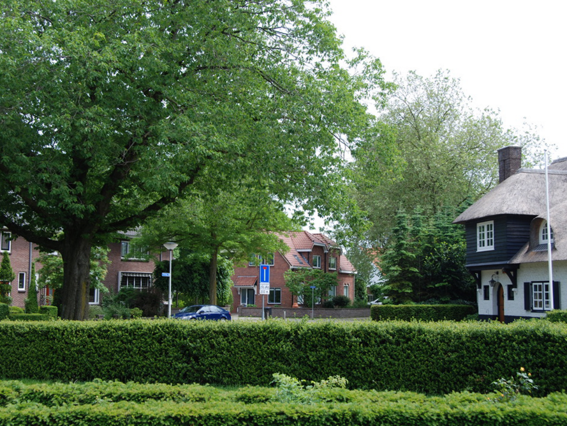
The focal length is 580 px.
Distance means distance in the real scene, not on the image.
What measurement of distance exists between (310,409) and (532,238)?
26.7m

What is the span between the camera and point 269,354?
12.4 meters

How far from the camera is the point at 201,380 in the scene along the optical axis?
12.7 meters

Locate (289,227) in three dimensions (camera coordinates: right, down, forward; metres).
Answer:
(0.42, 0.96, 38.06)

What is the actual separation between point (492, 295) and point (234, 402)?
95.4 feet

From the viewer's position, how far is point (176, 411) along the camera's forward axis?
7780mm

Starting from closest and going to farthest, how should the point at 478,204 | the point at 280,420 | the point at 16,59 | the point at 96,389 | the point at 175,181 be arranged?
the point at 280,420, the point at 96,389, the point at 16,59, the point at 175,181, the point at 478,204

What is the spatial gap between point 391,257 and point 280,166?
23.3 metres

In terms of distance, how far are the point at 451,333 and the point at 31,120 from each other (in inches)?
493

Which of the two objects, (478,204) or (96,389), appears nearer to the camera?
(96,389)

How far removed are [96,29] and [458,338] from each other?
12674mm

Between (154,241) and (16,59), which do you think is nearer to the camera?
(16,59)

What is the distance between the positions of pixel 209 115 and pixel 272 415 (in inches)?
429

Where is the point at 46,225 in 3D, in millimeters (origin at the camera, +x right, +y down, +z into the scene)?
(-7976, 430, 19716)

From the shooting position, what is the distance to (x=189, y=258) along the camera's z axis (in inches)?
1759

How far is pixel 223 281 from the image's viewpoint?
160 ft

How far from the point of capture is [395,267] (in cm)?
3846

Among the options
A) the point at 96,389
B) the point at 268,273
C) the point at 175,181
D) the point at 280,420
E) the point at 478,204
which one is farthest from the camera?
the point at 478,204

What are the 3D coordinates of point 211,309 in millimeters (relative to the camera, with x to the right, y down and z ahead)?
(-4335, 5792, 35163)

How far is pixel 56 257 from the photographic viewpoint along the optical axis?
40807 millimetres

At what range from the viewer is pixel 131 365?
42.4ft

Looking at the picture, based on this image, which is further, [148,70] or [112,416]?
[148,70]

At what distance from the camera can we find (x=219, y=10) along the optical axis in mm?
17441
